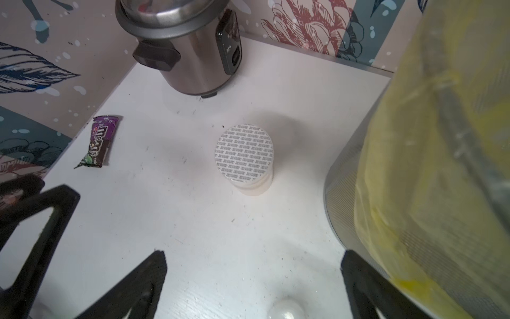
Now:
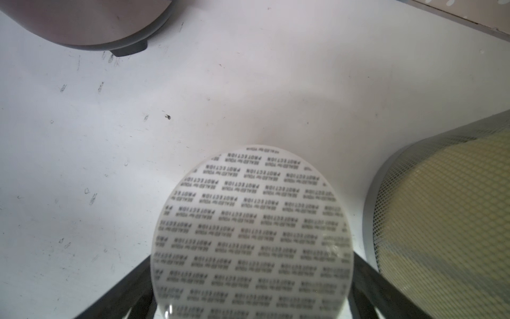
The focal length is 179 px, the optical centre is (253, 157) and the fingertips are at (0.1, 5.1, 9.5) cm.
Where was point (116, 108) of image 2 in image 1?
[199, 121]
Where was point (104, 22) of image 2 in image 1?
[204, 85]
